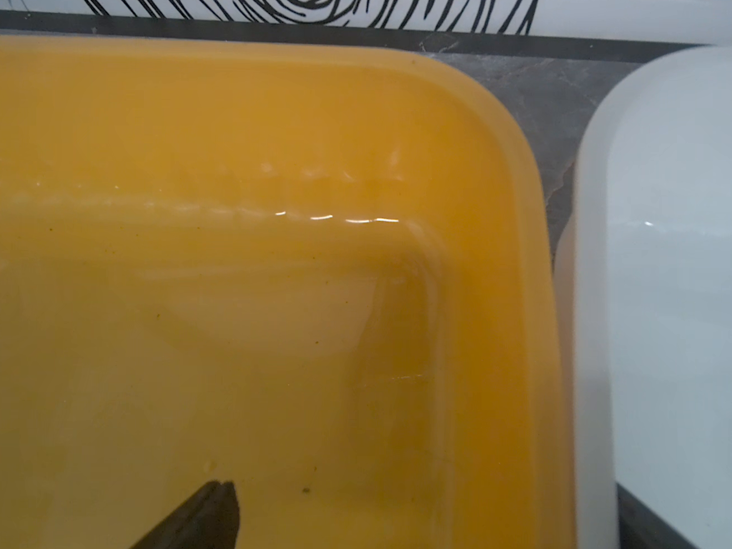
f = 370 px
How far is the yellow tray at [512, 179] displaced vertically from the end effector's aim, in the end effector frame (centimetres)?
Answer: up 6.6
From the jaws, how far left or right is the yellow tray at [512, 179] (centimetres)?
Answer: right 2.9
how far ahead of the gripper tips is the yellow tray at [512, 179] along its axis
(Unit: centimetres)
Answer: 4.0
